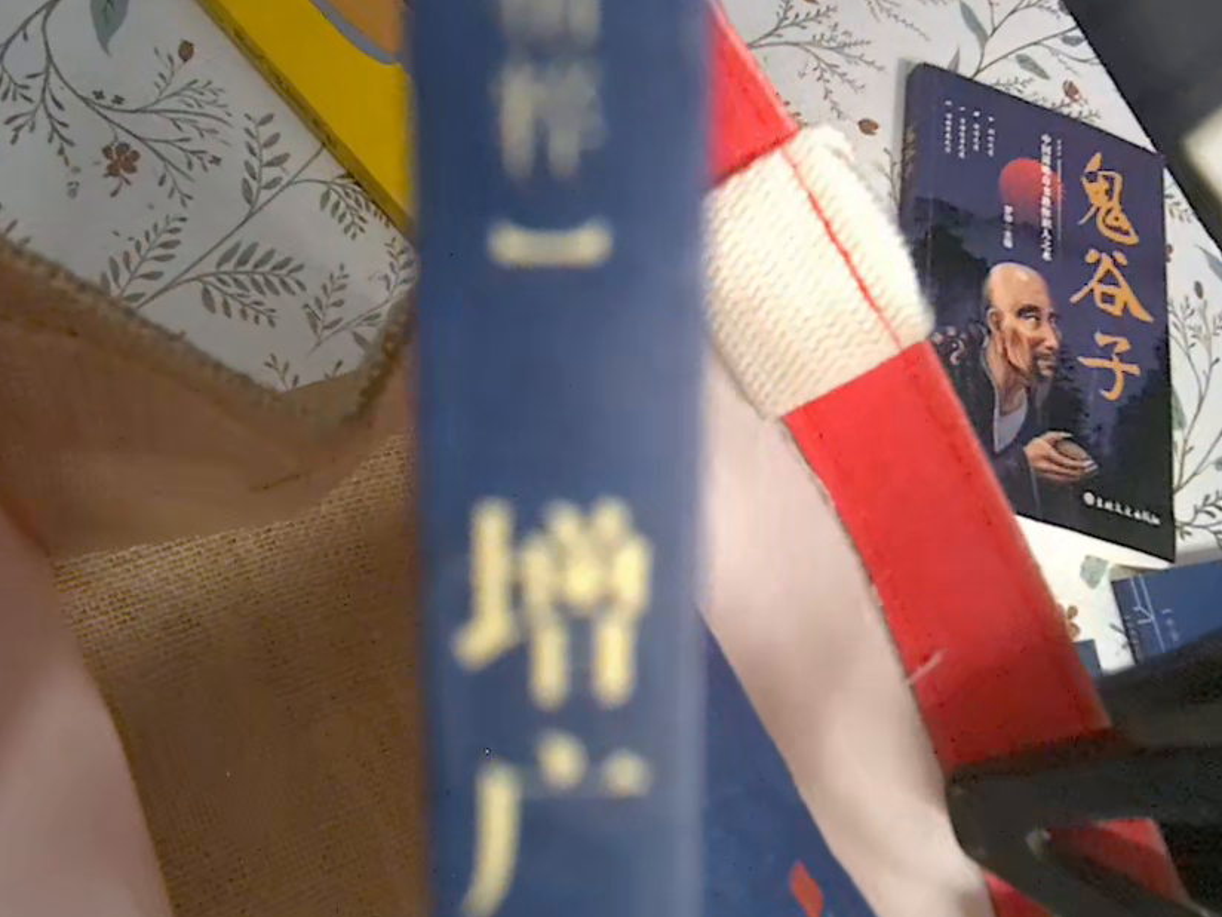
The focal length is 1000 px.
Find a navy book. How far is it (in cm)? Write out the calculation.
Position in the image: (1037, 227)
Endpoints: (1027, 102), (1043, 521)
Apparent span = √((1043 - 1027)² + (521 - 102)²) = 419 px
Real span ≈ 20.5 cm
Depth = focal length · real span / apparent span = 1000 · 20.5 / 419 = 48.9 cm
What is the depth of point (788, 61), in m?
0.485
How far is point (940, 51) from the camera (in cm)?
52.2
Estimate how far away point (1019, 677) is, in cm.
16.5
